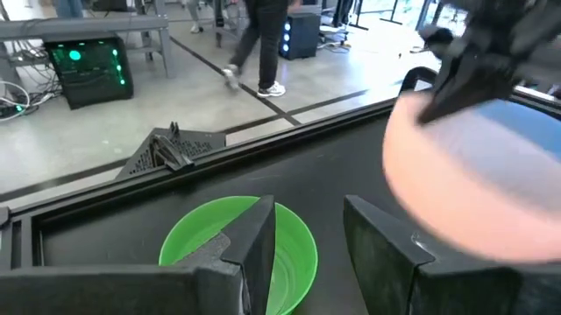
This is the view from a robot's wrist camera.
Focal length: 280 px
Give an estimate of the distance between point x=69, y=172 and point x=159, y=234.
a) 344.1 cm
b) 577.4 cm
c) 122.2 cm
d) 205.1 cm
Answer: c) 122.2 cm
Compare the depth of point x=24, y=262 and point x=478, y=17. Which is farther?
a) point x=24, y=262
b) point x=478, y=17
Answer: b) point x=478, y=17
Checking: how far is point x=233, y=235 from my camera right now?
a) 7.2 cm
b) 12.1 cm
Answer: a) 7.2 cm
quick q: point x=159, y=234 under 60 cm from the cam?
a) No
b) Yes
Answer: b) Yes
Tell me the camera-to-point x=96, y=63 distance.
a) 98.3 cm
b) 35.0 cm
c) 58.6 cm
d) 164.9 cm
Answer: d) 164.9 cm
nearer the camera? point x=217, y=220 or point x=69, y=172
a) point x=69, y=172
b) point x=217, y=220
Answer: b) point x=217, y=220
